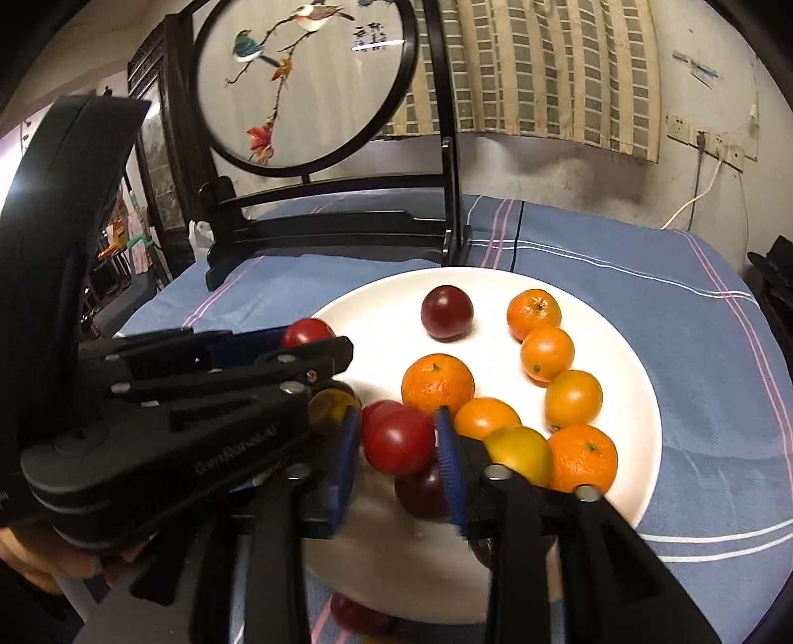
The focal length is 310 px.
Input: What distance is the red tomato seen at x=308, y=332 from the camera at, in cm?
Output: Around 14.5 centimeters
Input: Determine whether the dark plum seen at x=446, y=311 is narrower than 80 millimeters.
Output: Yes
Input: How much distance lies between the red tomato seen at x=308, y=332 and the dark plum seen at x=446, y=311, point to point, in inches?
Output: Around 4.3 inches
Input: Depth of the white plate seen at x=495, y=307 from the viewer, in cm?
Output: Around 24.7 centimeters
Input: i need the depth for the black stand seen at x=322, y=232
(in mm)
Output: Around 353 millimeters
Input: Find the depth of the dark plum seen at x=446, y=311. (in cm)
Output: Around 21.9 centimeters
